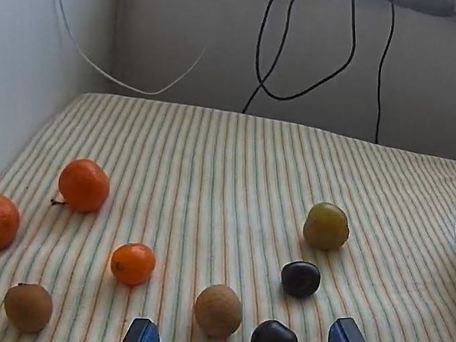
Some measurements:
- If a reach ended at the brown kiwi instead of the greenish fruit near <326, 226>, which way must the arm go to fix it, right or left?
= right
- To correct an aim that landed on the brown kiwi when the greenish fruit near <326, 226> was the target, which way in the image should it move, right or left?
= right
